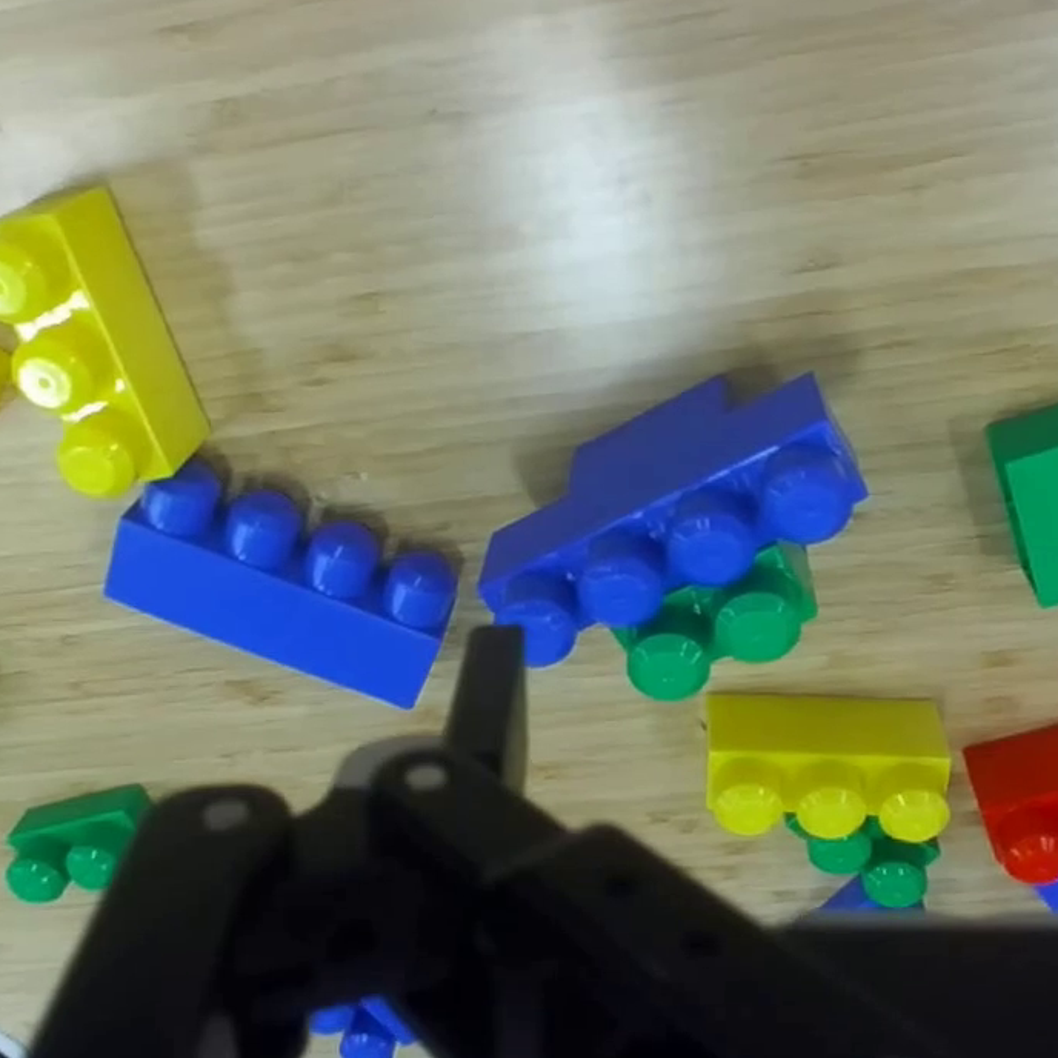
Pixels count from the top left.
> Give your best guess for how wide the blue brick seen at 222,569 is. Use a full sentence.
The width across the blue brick seen at 222,569 works out to 5.5 cm.
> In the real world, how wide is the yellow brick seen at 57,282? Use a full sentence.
In reality, the yellow brick seen at 57,282 is 5.5 cm wide.
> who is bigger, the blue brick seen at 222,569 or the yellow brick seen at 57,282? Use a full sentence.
Taking the blue brick seen at 222,569 and the yellow brick seen at 57,282 at their real sizes, the bigger is the blue brick.
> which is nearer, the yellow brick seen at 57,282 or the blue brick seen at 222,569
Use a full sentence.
In the depth comparison of the yellow brick seen at 57,282 and the blue brick seen at 222,569, the closer one is the yellow brick.
